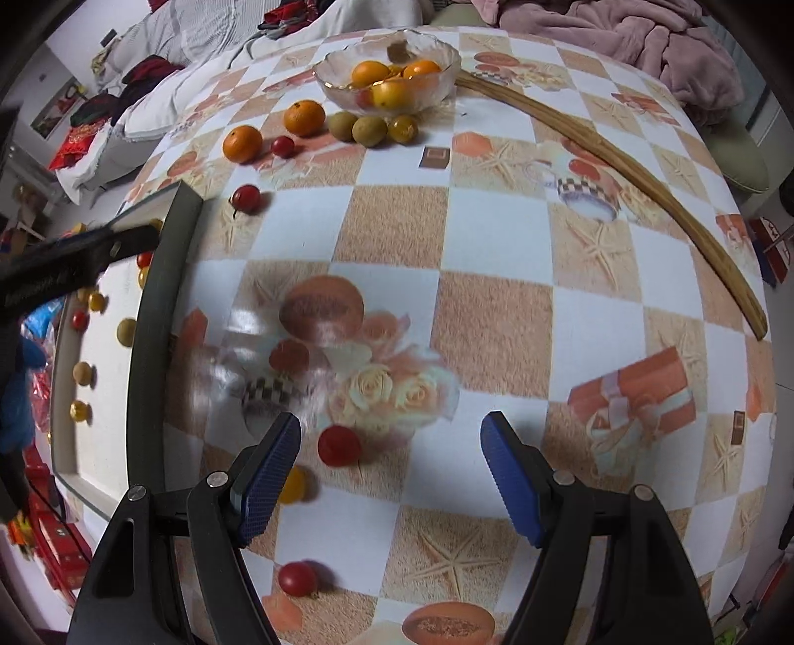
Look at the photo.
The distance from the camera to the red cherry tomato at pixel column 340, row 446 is 13.8 centimetres.
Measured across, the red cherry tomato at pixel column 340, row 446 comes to 2.1 centimetres.
